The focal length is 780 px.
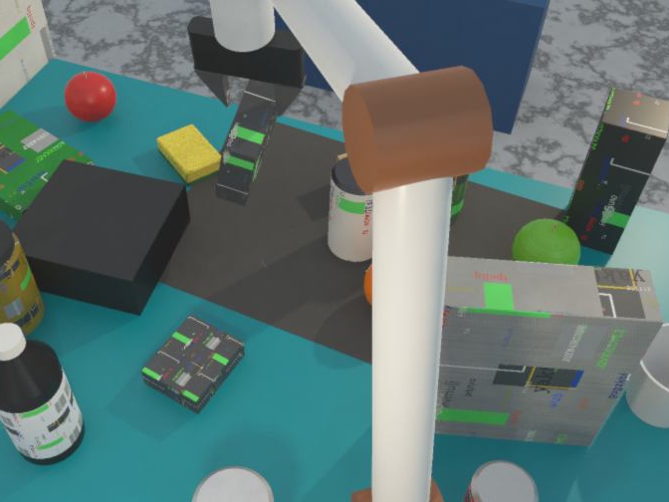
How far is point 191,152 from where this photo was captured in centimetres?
103.3

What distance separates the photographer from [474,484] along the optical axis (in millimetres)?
627

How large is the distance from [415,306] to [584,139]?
2064 millimetres

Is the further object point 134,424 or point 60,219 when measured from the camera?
point 60,219

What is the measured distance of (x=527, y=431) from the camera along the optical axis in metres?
0.786

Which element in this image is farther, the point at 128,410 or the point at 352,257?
the point at 352,257

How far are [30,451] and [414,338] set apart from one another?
0.457 meters

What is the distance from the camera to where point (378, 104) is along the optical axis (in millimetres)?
378

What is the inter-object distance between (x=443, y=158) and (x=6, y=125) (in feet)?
2.756

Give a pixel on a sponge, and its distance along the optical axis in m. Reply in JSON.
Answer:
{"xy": [189, 154], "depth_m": 1.031}

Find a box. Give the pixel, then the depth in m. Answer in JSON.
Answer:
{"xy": [246, 142], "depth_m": 0.833}

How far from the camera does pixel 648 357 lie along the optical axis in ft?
2.734

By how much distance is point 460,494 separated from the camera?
76.0 cm

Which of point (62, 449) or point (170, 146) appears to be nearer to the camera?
point (62, 449)

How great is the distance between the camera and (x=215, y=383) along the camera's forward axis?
2.662 ft

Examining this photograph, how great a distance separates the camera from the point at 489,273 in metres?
0.667

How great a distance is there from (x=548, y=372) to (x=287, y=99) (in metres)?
0.393

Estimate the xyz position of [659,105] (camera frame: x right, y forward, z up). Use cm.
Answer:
(35.6, 87.1, 16.0)

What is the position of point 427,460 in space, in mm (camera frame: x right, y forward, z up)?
(65, 547, -146)
